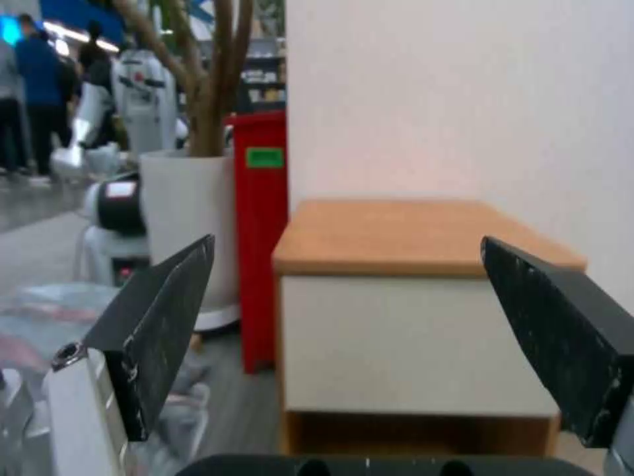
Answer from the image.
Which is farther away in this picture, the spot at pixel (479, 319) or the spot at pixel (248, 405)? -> the spot at pixel (248, 405)
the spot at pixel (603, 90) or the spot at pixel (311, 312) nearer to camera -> the spot at pixel (311, 312)
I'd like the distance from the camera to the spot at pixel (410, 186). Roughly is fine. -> about 61 cm
